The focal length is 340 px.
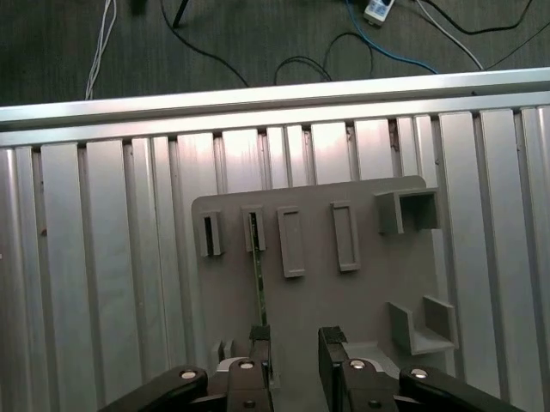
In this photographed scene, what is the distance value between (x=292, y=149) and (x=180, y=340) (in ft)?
0.638

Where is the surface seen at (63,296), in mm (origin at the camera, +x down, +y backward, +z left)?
(74, -292, 182)

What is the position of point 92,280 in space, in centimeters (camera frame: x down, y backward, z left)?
(6.1, -29.5, 15.8)

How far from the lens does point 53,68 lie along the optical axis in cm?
114.3

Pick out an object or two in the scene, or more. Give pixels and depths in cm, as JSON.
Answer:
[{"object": "grey holder", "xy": [362, 300], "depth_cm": 29.5}]

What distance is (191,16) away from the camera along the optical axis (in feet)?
3.811

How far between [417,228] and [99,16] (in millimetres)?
1312

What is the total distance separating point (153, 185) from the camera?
30.1 cm

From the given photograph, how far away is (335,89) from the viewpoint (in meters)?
0.307

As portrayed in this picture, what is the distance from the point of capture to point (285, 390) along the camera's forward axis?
11.47 inches

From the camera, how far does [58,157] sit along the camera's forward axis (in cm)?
29.7

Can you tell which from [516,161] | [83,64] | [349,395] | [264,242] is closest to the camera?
[349,395]

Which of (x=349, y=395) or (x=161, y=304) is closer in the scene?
(x=349, y=395)

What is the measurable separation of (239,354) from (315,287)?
85mm

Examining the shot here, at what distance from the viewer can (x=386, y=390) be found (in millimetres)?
95

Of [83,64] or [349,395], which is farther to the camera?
[83,64]

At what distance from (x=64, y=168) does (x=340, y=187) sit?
0.243 metres

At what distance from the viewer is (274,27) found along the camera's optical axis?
3.846 feet
